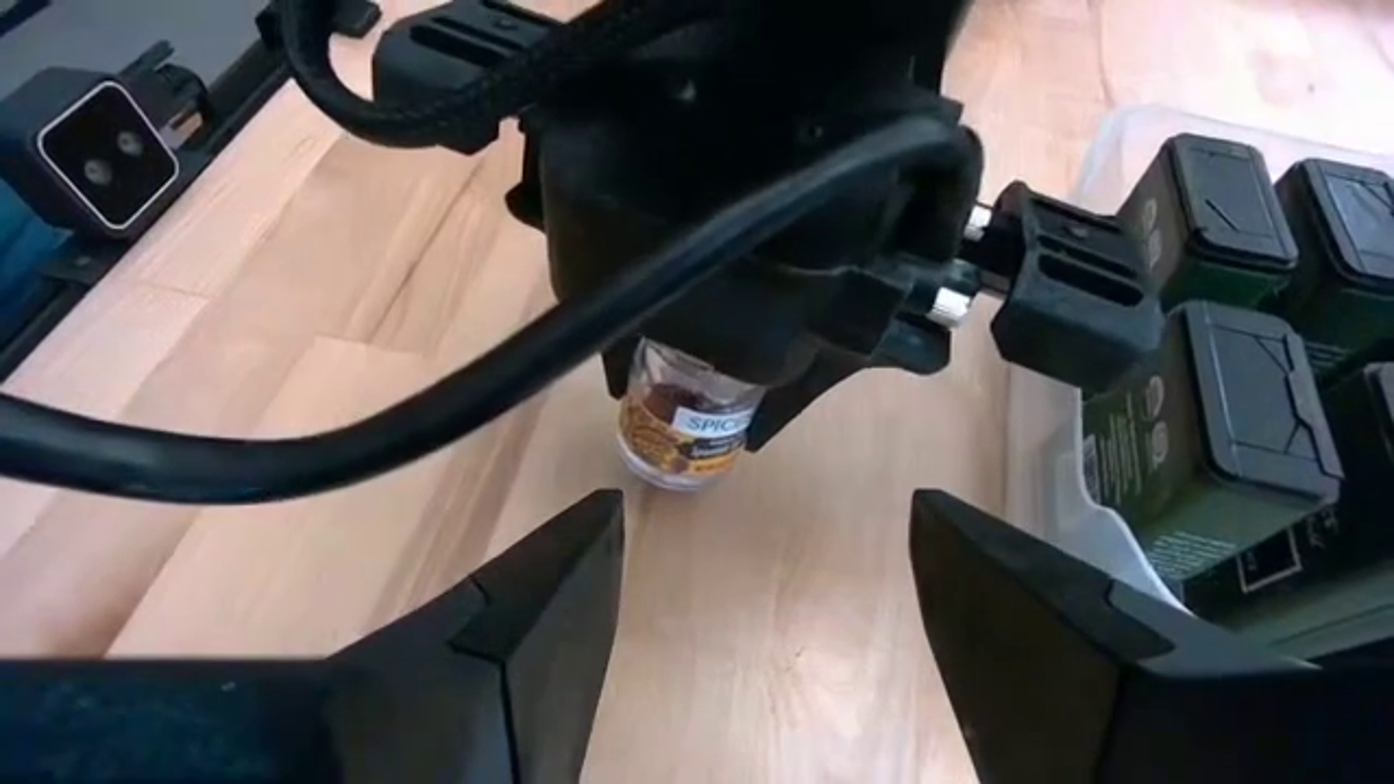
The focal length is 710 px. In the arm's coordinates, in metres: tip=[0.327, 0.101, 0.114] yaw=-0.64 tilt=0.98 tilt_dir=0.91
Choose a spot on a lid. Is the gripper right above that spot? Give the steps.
Lid: at (1270, 447)
Where the gripper would land: (725, 693)
Error right in the image ≈ 0.126 m
Error up in the image ≈ 0.037 m
Image right, in the arm's axes = (cos(yaw), sin(yaw)) = (cos(-0.64), sin(-0.64)) = (0.802, -0.597)
Image up, in the arm's axes = (-sin(yaw), cos(yaw)) = (0.597, 0.802)
Move = error right × image right + error up × image up = 0.126 × (0.802, -0.597) + 0.037 × (0.597, 0.802) = (0.123, -0.046) m
Target = tip + move = (0.327, 0.101) + (0.123, -0.046) = (0.450, 0.055) m
Length of the move = √(0.123² + (-0.046)²) = 0.131 m
Lined up (within 0.02 m)? 0.131 ≥ 0.02, so no
